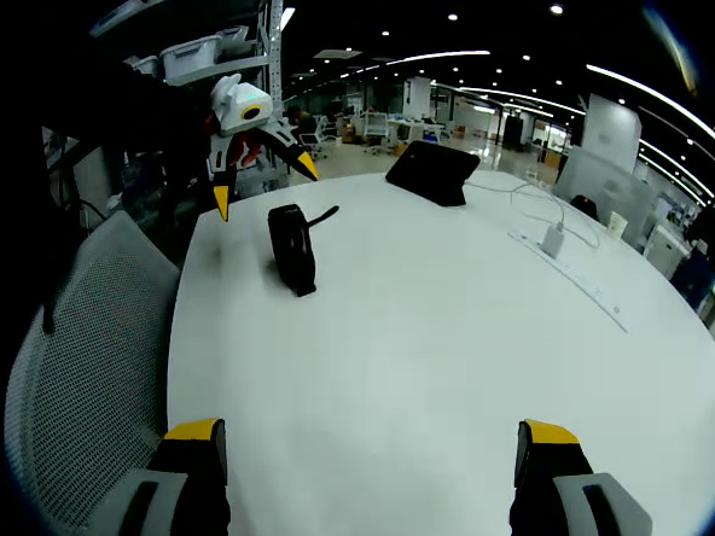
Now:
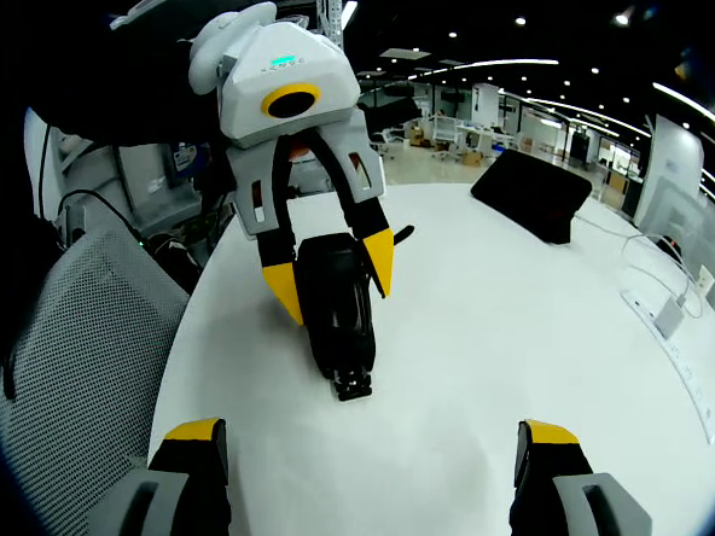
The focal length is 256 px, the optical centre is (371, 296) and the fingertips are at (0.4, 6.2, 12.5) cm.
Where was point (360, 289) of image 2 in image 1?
[305, 230]
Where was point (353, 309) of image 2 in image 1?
[302, 242]
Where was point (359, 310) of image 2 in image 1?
[305, 242]
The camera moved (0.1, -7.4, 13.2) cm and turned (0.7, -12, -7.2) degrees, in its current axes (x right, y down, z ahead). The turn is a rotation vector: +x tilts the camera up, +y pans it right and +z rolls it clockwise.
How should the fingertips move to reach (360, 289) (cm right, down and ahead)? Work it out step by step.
Same point in image 1: (305, 230)
Lens distortion: too large to triangulate
Depth ≈ 15.9 cm
Right of the camera = (x - centre x) * depth / focal length = (360 - 371) * 15.9 / 256 = -0.7 cm
Down from the camera = (y - centre y) * depth / focal length = (289 - 296) * 15.9 / 256 = -0.4 cm
From the fingertips = (right, down, depth) - fingertips = (-0.7, -0.4, 15.9) - (0.4, 6.2, 12.5) = (-1.1, -6.6, 3.4) cm
If I closed now, would that point be between the fingertips? no
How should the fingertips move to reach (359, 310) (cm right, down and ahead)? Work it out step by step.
Same point in image 1: (305, 242)
Lens distortion: too large to triangulate
Depth ≈ 16.1 cm
Right of the camera = (x - centre x) * depth / focal length = (359 - 371) * 16.1 / 256 = -0.8 cm
Down from the camera = (y - centre y) * depth / focal length = (310 - 296) * 16.1 / 256 = 0.9 cm
From the fingertips = (right, down, depth) - fingertips = (-0.8, 0.9, 16.1) - (0.4, 6.2, 12.5) = (-1.2, -5.3, 3.6) cm
If I closed now, would that point be between the fingertips? no
